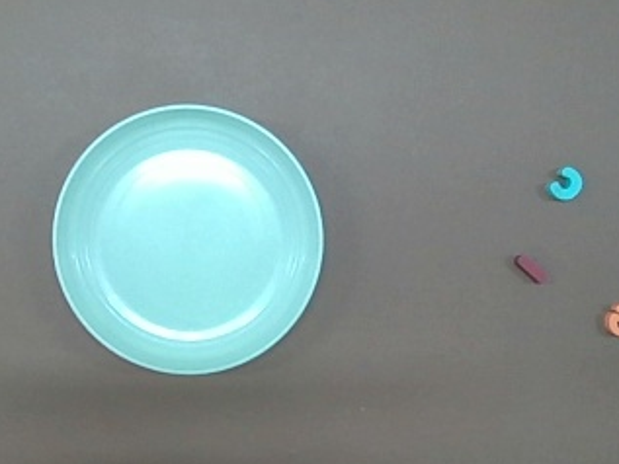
1. Tell me the width of the green plate located at x=186, y=213 in the real world. In centimetres, please. Tell me briefly.
Something like 19.6 centimeters.
